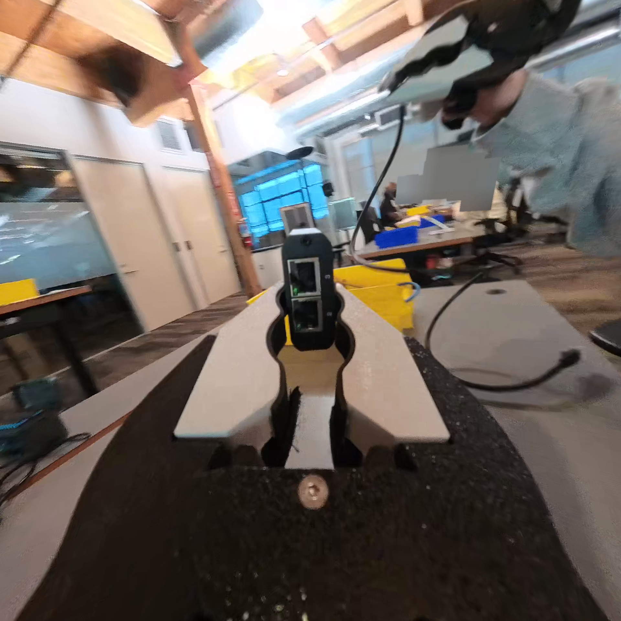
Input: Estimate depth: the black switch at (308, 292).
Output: ~0.11m.
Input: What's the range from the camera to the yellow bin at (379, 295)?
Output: ~0.41m.
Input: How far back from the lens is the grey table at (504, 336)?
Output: ~0.38m.
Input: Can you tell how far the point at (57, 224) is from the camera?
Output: ~3.05m.
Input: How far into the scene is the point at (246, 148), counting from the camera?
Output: ~4.62m.
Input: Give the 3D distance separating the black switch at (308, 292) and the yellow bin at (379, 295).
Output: ~0.31m.
